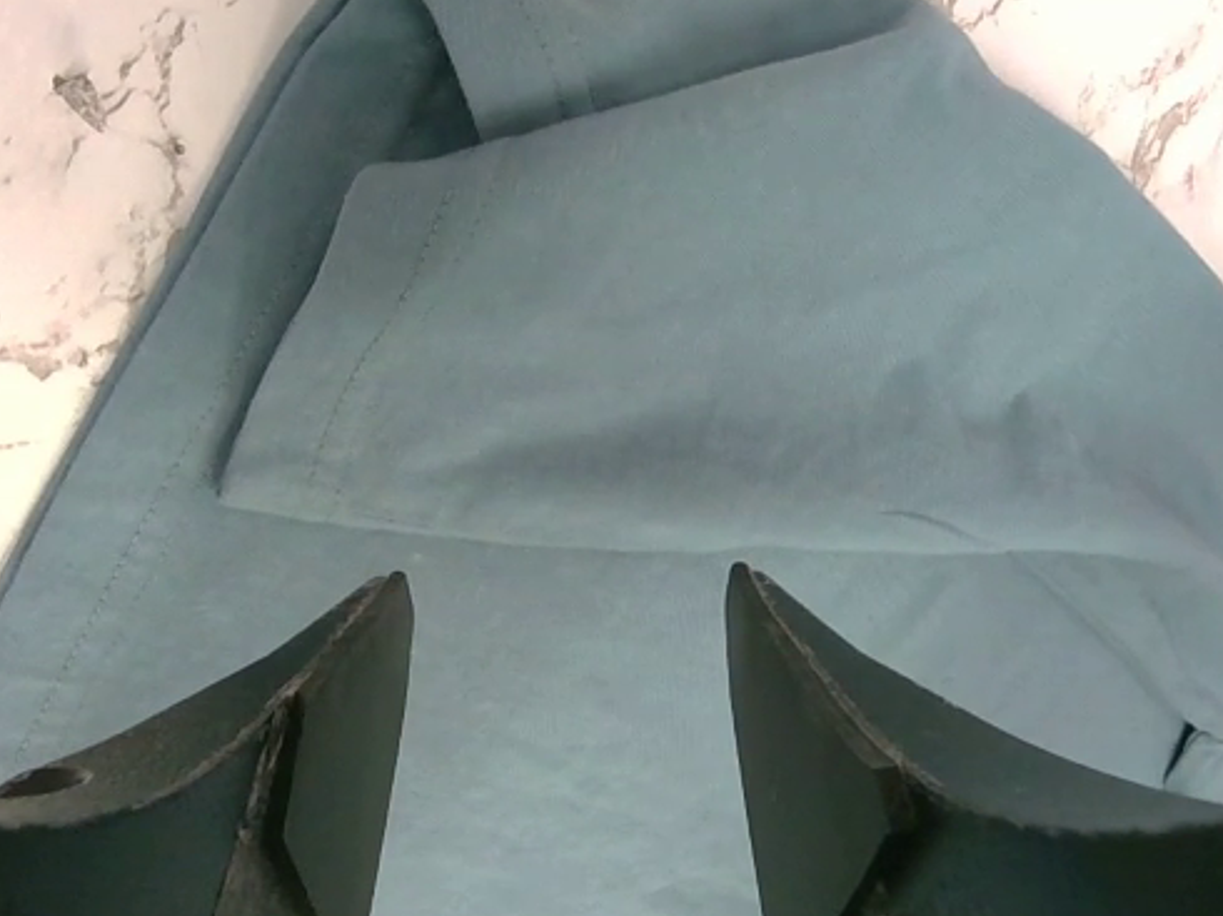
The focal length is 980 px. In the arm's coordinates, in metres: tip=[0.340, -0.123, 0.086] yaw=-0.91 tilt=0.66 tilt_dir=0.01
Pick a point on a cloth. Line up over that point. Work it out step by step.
Cloth: pixel (585, 293)
Spot straight below the gripper: (426, 462)
Offset right in the image ~ 0.034 m
Offset up in the image ~ 0.034 m
Image right, in the arm's axes = (cos(yaw), sin(yaw)) = (cos(-0.91), sin(-0.91)) = (0.614, -0.790)
Image up, in the arm's axes = (-sin(yaw), cos(yaw)) = (0.790, 0.614)
Move = offset right * image right + offset up * image up = 0.034 * (0.614, -0.790) + 0.034 * (0.790, 0.614) = (0.048, -0.006) m
New position = tip + move = (0.340, -0.123) + (0.048, -0.006) = (0.388, -0.129) m
Length of the move = sqrt(0.048**2 + (-0.006)**2) = 0.048 m
Lined up already (within 0.02 m)? 0.048 >= 0.02, so no
